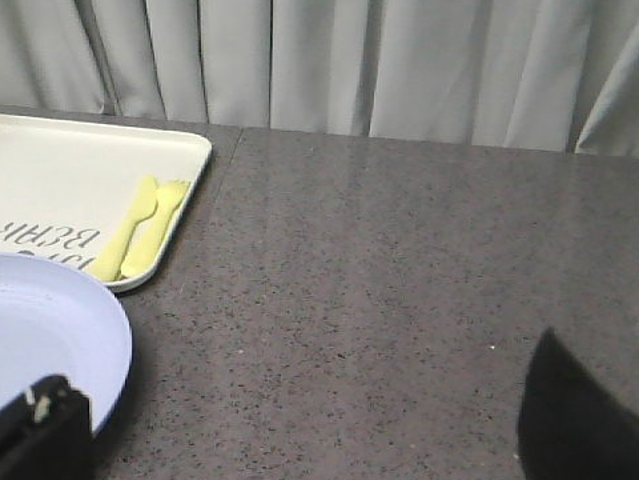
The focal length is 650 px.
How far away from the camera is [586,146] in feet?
2.439

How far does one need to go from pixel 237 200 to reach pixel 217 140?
0.419 feet

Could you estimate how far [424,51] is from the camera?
68.2cm

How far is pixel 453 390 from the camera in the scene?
426 mm

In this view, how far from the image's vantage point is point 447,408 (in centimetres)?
41.2

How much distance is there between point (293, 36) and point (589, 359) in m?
0.420

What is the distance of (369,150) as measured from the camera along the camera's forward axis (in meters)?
0.711

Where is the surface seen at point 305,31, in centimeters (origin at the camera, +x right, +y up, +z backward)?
(-1.5, 21.4, -67.5)

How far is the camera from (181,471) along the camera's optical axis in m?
0.358

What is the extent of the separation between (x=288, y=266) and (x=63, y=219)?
199 mm

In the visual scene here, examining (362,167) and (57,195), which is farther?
(362,167)

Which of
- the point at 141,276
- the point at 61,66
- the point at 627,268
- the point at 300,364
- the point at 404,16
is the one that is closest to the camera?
the point at 300,364

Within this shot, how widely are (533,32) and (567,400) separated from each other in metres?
0.633

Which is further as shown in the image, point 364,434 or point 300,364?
point 300,364

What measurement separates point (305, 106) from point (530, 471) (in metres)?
0.641

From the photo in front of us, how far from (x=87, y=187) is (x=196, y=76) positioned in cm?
19.3

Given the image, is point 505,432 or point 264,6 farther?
point 264,6

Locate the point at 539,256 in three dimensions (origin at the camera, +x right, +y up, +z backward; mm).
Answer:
(184, -14, -562)

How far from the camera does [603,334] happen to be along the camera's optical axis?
48.5cm

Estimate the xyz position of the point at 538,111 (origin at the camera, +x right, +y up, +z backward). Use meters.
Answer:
(0.232, 0.137, -0.713)

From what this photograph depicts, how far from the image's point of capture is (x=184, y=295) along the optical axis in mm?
483

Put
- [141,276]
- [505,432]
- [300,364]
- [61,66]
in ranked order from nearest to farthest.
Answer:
[505,432] → [300,364] → [141,276] → [61,66]

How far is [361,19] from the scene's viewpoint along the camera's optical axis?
0.663 m
